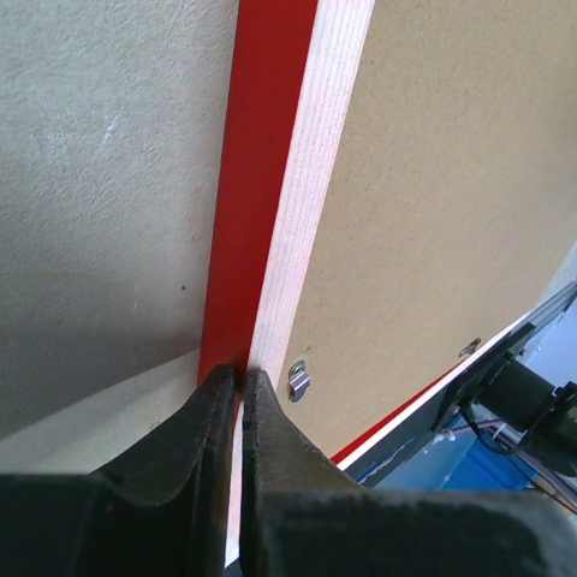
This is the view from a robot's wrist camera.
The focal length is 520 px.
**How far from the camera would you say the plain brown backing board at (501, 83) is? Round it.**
about 0.18 m

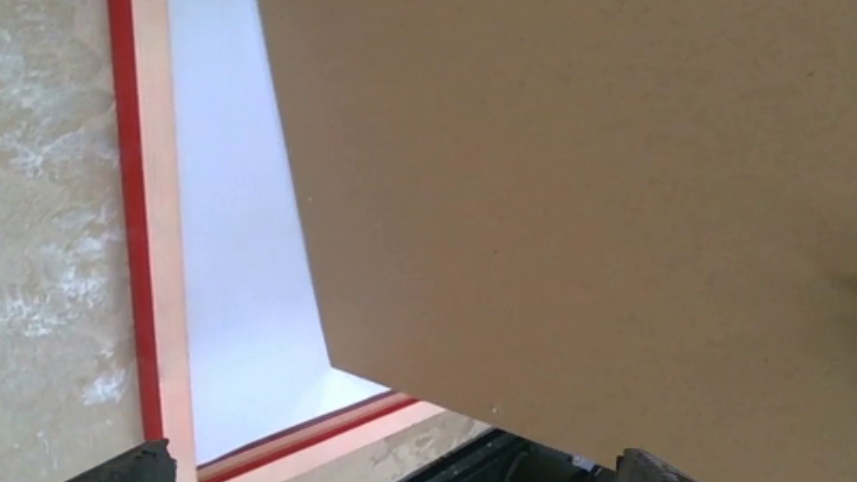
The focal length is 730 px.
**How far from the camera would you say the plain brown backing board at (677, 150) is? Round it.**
about 0.24 m

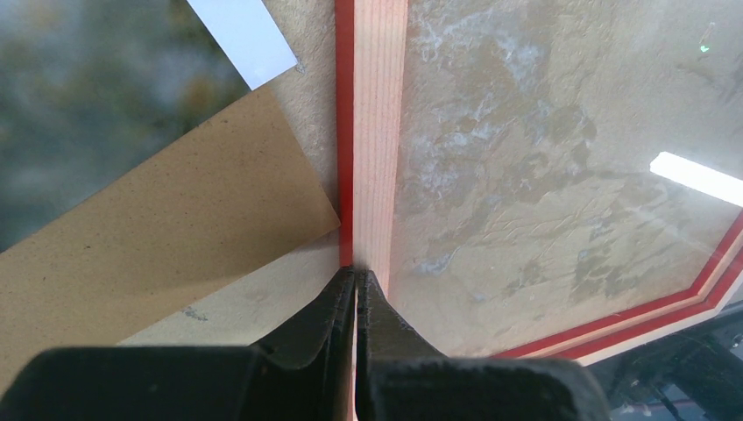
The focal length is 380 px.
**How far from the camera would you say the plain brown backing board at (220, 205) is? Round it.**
about 0.13 m

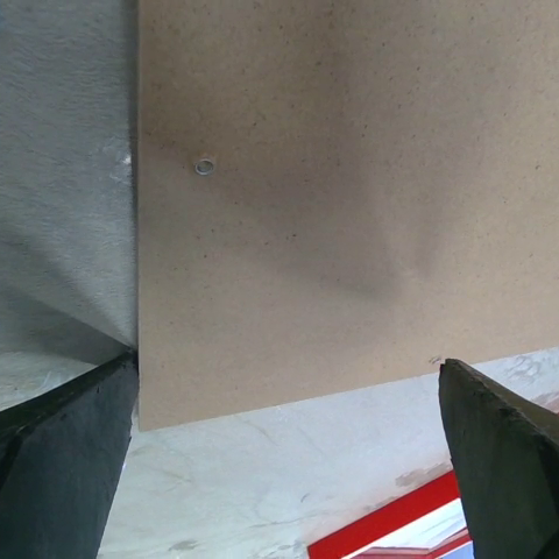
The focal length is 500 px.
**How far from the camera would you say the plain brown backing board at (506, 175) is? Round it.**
about 0.14 m

